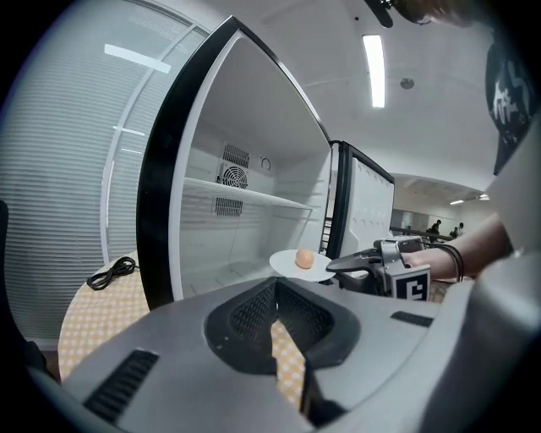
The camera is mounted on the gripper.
Operator: how far away is the spot at (x=166, y=238) from the camera in this shot
Use mm. Digits only.
Robot: 76
Operator: Nearer to camera: the spot at (x=257, y=139), or the spot at (x=322, y=325)?
Robot: spot at (x=322, y=325)
Operator: Depth of the spot at (x=265, y=148) from the viewer (mm)? Digits only.
Robot: 386
Operator: Camera distance of the spot at (x=183, y=261) (mm)? Digits only.
Robot: 264
Operator: i need the depth for the spot at (x=218, y=131)
Use mm. Digits only.
Robot: 279
Operator: What distance separates the spot at (x=265, y=148) from the spot at (x=257, y=139) (mm)? Digits only.
Robot: 53
